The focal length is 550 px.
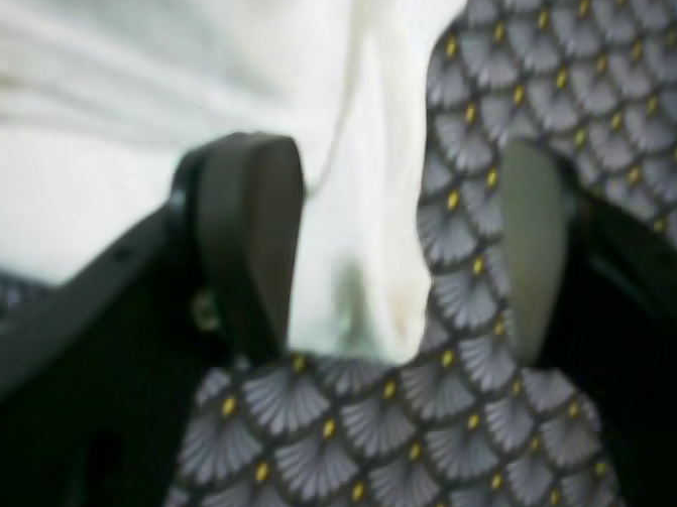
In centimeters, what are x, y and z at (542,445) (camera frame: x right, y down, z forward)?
(9.0, 8.4, 24.2)

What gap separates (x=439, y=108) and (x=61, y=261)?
5.65 inches

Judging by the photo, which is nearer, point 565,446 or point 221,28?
point 221,28

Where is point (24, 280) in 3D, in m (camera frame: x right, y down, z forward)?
(-0.091, 0.007, 0.174)

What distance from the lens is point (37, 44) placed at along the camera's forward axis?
165 mm

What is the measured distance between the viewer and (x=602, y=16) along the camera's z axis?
24.5 centimetres

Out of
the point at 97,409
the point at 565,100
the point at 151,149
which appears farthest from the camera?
the point at 565,100

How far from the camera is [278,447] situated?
0.20 metres

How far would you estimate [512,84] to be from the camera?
0.752 ft

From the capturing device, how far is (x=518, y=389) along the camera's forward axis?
0.773 feet

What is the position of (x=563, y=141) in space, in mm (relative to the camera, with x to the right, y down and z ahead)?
(103, -51, 240)

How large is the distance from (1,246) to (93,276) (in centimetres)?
10.6

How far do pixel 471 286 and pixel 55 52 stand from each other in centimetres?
16.5

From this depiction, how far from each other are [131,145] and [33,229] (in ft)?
0.12

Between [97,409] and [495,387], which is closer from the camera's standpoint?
[97,409]

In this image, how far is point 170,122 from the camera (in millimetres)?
180

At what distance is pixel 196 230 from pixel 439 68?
6.42 inches

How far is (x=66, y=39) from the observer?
0.17 meters

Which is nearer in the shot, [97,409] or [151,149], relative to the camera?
[97,409]

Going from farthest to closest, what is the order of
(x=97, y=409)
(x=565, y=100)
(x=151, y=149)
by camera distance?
1. (x=565, y=100)
2. (x=151, y=149)
3. (x=97, y=409)

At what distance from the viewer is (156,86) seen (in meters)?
0.18

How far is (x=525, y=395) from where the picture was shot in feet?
0.78

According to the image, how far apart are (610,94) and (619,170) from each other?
0.04 meters
